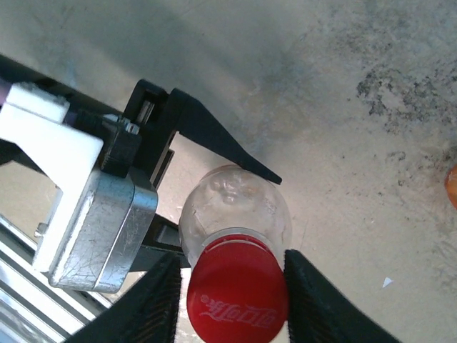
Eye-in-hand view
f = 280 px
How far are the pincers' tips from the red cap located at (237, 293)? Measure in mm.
Approximately 20 mm.
